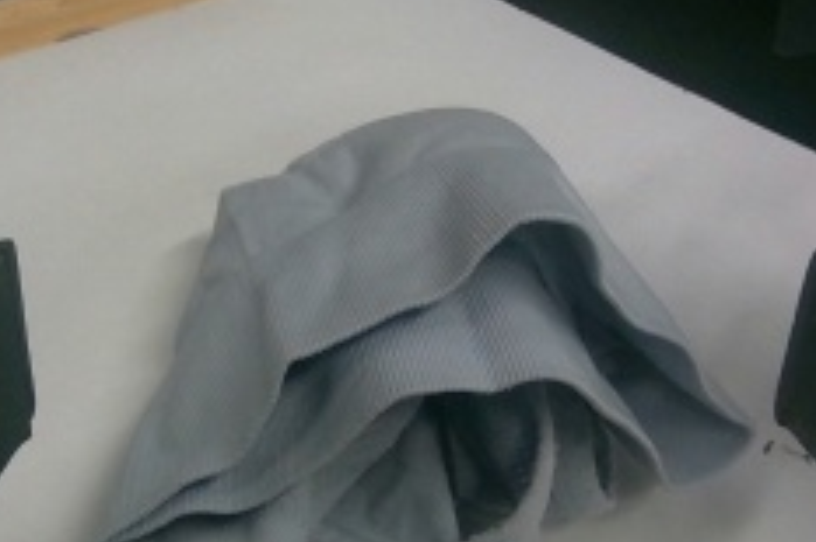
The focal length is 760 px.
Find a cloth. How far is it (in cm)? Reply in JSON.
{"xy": [415, 351], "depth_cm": 18.1}
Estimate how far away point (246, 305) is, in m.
0.214
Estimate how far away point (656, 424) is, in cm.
23.1
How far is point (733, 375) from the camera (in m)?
0.305
